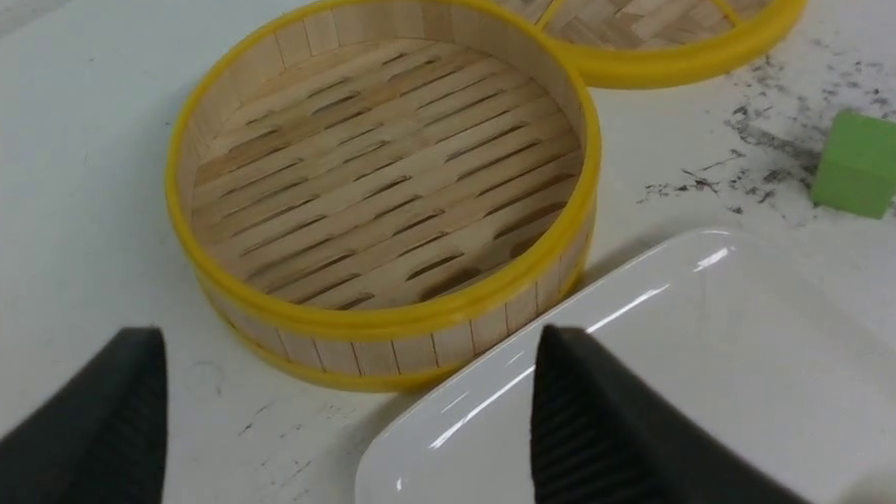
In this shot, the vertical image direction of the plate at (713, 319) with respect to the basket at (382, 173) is down.
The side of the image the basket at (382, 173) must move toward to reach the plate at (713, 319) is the right.
